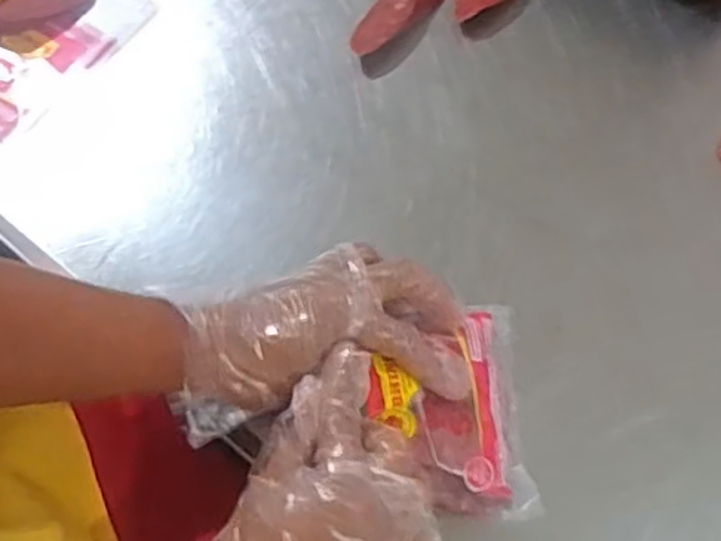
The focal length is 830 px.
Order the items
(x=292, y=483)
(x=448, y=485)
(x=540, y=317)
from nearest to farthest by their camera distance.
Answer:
(x=292, y=483), (x=448, y=485), (x=540, y=317)

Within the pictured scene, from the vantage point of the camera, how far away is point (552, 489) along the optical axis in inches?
22.54

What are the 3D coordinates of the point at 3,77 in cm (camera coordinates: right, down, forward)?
(-30.4, -16.4, 68.5)

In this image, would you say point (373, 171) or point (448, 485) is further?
point (373, 171)

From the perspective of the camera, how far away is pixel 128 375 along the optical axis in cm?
49.7

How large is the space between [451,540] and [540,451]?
0.280ft

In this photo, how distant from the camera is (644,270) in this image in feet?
2.104

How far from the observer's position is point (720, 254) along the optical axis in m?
0.649

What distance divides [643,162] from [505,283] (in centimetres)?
16.2

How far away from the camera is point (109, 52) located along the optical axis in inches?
27.37

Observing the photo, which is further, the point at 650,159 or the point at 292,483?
the point at 650,159

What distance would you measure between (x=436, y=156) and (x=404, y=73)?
8.5 cm

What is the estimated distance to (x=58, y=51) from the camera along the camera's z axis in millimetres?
692

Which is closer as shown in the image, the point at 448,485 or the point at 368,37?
the point at 448,485

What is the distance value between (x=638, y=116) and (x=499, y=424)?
292 mm

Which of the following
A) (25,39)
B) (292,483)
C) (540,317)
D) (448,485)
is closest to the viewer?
(292,483)

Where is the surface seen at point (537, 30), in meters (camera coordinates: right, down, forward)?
(0.151, -0.206, 0.712)

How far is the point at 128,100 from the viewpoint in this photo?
2.275 ft

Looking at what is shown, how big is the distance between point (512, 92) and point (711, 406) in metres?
0.283

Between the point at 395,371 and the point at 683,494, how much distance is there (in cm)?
21.3

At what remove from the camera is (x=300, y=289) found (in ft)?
1.788

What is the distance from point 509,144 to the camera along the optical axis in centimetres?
67.2

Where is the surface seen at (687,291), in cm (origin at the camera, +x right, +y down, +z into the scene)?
(24.1, 1.4, 63.5)
